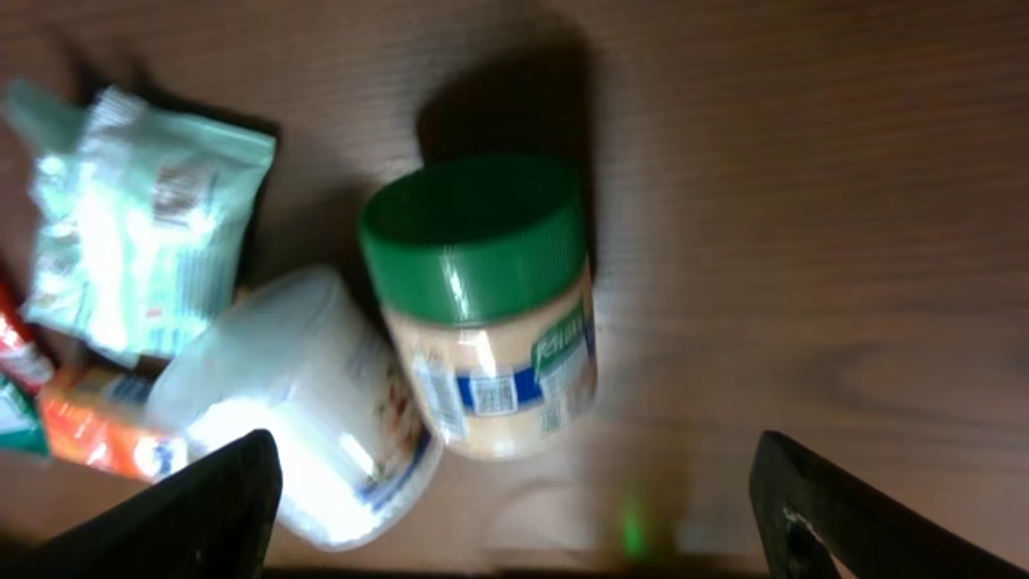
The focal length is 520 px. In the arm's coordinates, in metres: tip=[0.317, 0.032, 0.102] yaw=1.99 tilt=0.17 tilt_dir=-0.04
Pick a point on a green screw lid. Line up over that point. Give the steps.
Green screw lid: at (473, 240)
Spot straight below the gripper: (525, 306)
Offset right in the picture ~ -0.013 m
Offset up in the picture ~ 0.019 m
Picture right, in the arm's axes = (cos(yaw), sin(yaw)) = (cos(1.99), sin(1.99)) = (-0.407, 0.913)
Picture up, in the arm's axes = (-sin(yaw), cos(yaw)) = (-0.913, -0.407)
Move = offset right * picture right + offset up * picture up = -0.013 * (-0.407, 0.913) + 0.019 * (-0.913, -0.407) = (-0.012, -0.020) m
Goal = tip + move = (0.317, 0.032) + (-0.012, -0.020) = (0.305, 0.012) m
Distance to move = sqrt((-0.012)**2 + (-0.020)**2) = 0.023 m
Lined up before moving (within 0.02 m)? 0.023 >= 0.02, so no
